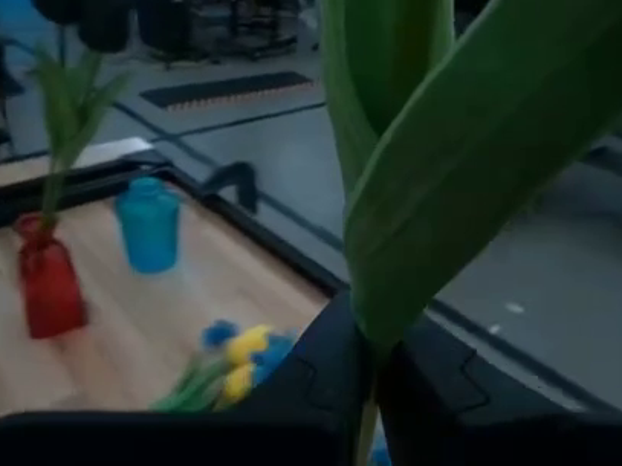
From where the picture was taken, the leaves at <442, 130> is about 6.2 centimeters away.
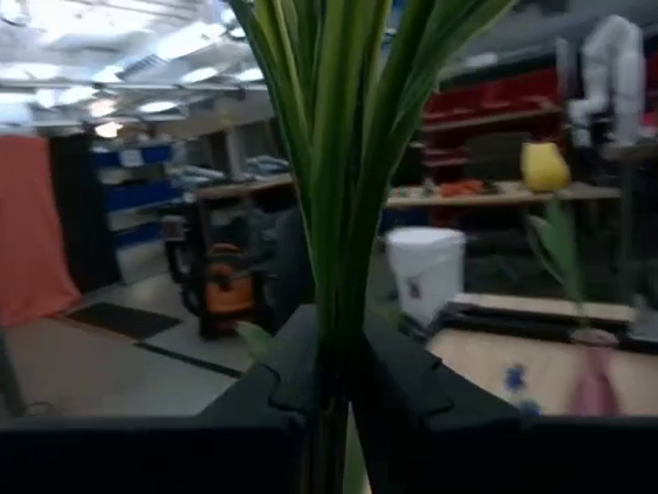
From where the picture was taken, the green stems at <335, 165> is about 8.2 centimeters away.
